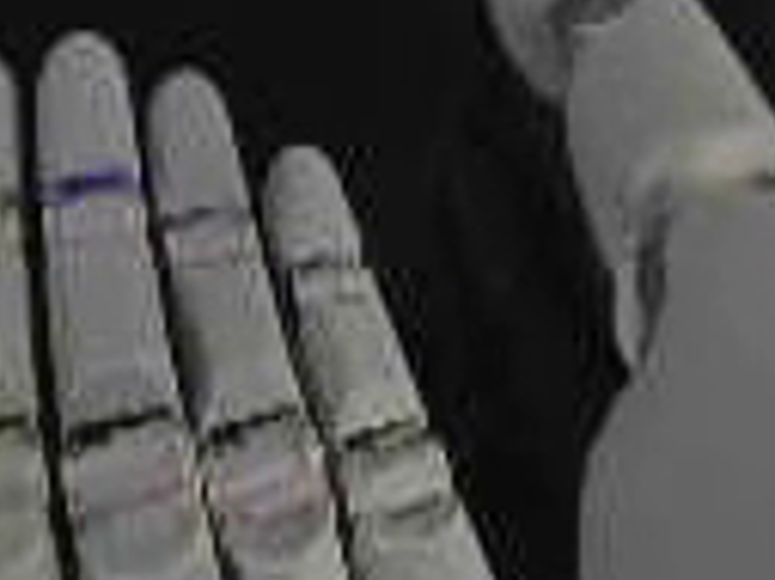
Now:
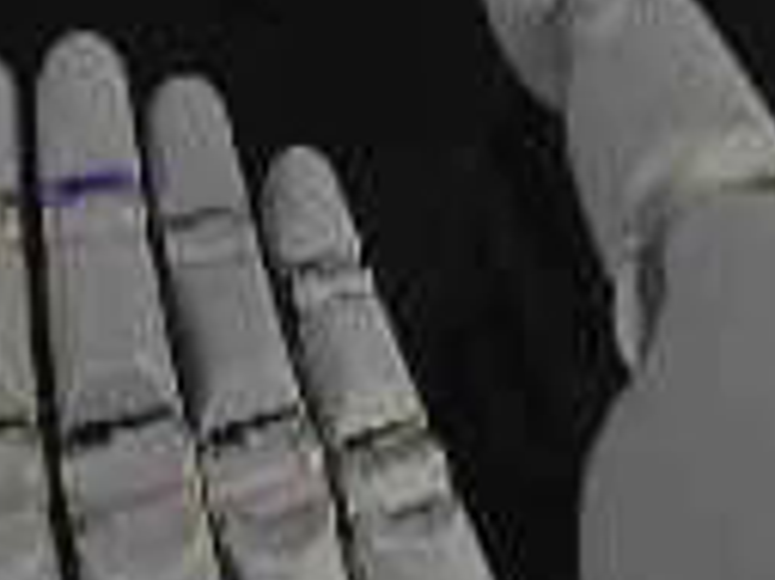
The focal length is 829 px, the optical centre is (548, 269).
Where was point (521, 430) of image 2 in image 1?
[497, 418]
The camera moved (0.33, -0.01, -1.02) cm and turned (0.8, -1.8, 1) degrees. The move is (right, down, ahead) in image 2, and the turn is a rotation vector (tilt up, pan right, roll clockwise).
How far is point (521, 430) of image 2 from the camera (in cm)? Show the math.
Match in image 1: (497, 418)
Lens distortion: too large to triangulate
Depth ≈ 57.3 cm
